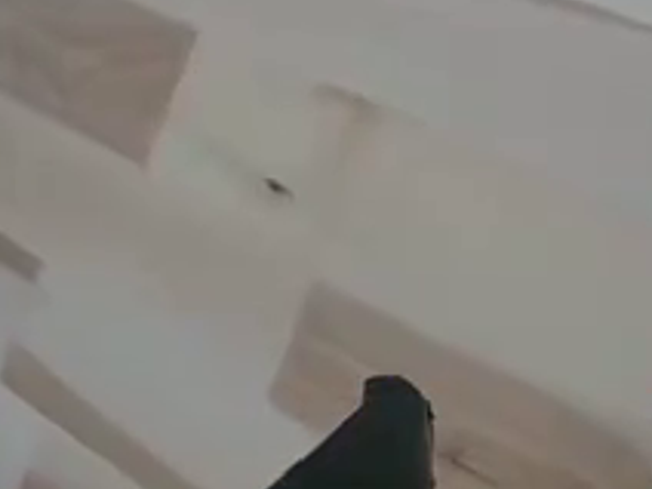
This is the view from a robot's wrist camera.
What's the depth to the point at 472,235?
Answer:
About 25.7 centimetres
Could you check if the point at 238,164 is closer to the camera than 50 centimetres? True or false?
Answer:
True
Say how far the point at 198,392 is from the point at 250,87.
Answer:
About 9.1 centimetres
